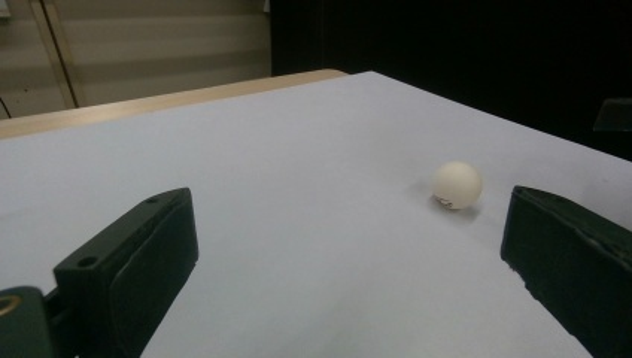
Q: how far the spot at pixel 309,96 from the spot at pixel 295,211
1: 25.4 centimeters
2: 12.2 centimeters
3: 2.8 centimeters
4: 5.9 centimeters
A: 1
Q: how far the spot at pixel 112,38 from the spot at pixel 131,63
1: 19.0 centimeters
2: 3.8 centimeters
3: 6.5 centimeters
4: 11.1 centimeters
A: 4
Q: how far the spot at pixel 11,225 from the spot at pixel 179,297
1: 6.0 centimeters
2: 19.7 centimeters
3: 13.2 centimeters
4: 8.9 centimeters
A: 3
Q: Tell me the distance from the camera to the spot at pixel 295,211.
1: 52.4 centimeters
2: 25.5 centimeters
A: 2
Q: What's the distance to the spot at pixel 179,297 from the camera position?
1: 18.2 centimeters
2: 33.3 centimeters
3: 10.0 centimeters
A: 1
Q: Depth comparison between the spot at pixel 131,63 and the spot at pixel 11,225: which is farther?
1: the spot at pixel 131,63
2: the spot at pixel 11,225
A: 1
Q: What's the depth to the spot at pixel 112,38?
1: 220.0 centimeters
2: 386.1 centimeters
3: 677.8 centimeters
4: 125.3 centimeters
A: 4
Q: Depth estimate for the spot at pixel 309,96, please.
1: 80.8 centimeters
2: 26.6 centimeters
3: 46.4 centimeters
4: 140.7 centimeters
A: 3
